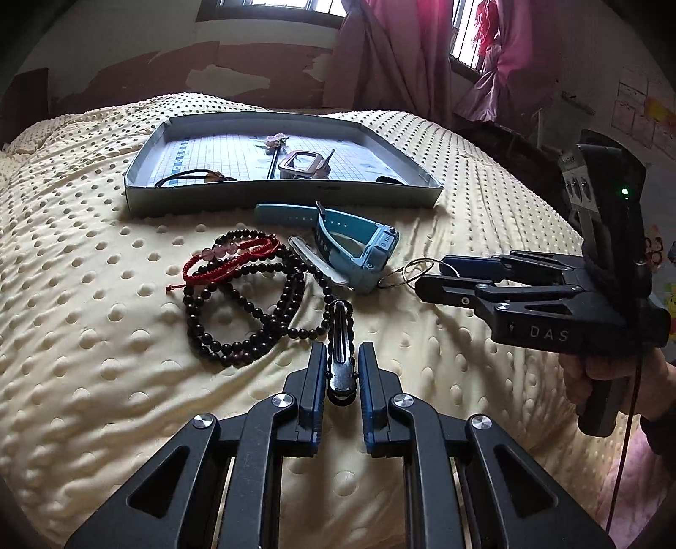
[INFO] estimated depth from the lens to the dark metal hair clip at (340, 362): 11.1 cm
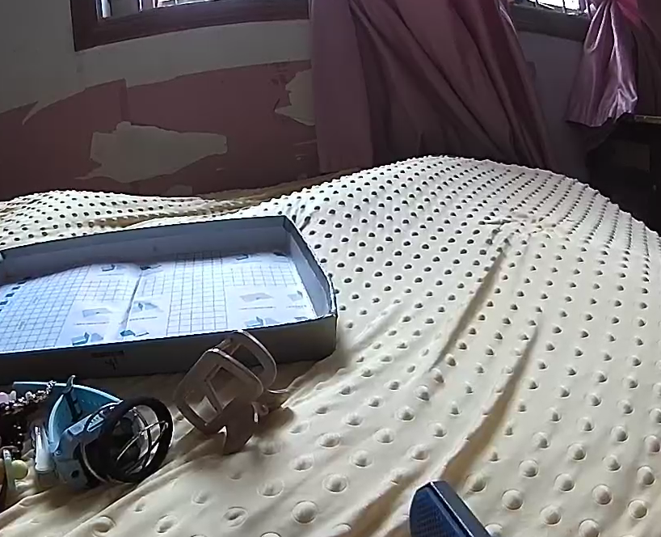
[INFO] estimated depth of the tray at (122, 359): 31.6 cm
